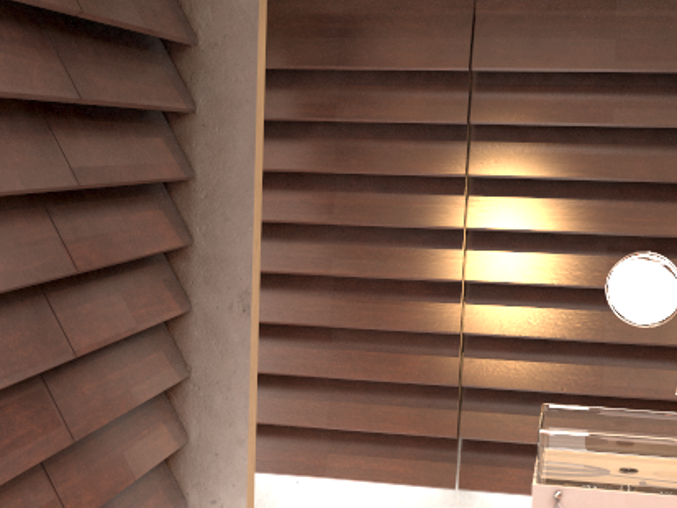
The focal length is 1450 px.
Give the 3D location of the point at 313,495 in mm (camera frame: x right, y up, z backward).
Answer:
(-99, -927, -5626)

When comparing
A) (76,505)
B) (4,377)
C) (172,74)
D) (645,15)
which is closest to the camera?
(4,377)

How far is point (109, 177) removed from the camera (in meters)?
3.36

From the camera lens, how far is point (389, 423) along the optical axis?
5.39 meters

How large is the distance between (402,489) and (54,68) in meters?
2.94

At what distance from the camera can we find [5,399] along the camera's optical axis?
2967 mm

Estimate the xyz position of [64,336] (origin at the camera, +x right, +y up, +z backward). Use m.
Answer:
(-0.60, -0.18, -3.17)

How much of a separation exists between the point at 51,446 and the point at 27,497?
0.12m

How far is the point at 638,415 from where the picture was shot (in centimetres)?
363

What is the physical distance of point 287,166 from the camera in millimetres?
5374

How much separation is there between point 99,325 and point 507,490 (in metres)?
2.36

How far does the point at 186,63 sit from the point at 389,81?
4.65ft

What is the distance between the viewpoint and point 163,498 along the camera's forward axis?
4.03 metres

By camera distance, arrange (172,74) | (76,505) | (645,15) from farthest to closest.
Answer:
(645,15)
(172,74)
(76,505)

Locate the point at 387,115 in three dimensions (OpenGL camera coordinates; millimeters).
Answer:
(175, 502, -5301)

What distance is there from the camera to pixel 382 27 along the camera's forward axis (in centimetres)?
536

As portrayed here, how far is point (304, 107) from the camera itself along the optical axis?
17.6 feet

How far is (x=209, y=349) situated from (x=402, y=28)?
1736mm

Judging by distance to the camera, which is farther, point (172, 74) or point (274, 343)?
point (274, 343)

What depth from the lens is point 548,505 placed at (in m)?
3.34

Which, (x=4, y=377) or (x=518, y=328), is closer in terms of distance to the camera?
(x=4, y=377)

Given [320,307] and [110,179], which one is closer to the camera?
[110,179]

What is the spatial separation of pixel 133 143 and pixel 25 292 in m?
0.73
